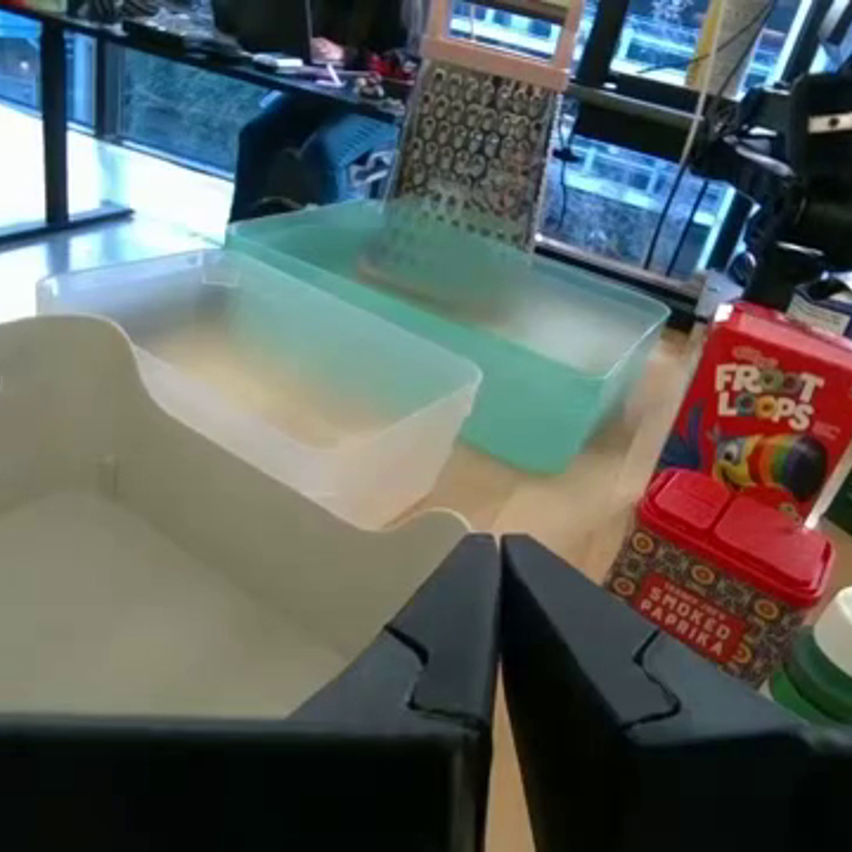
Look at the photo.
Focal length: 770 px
Input: If a curtain were drawn across the photo starting from the right edge, would the red-lidded jar be hidden before the centre is?
Output: Yes.
Input: In a right-to-left scan of the image, is the red-lidded jar met before or after the midpoint?
Output: Before.
Input: Suppose someone nudged the small green bottle at column 843, row 682 farther from the gripper. In the camera's view, would it shift left or right?
Output: Right.
